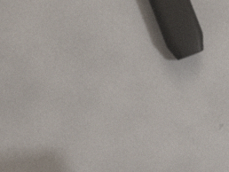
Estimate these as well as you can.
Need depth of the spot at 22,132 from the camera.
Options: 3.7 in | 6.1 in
6.1 in
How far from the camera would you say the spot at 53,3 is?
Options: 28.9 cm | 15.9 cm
15.9 cm
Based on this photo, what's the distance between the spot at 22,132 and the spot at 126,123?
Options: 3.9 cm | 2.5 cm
3.9 cm
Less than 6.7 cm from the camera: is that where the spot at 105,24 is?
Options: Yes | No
No
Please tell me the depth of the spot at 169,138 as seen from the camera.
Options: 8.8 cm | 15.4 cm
15.4 cm
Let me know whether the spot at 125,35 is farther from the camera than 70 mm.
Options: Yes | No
Yes
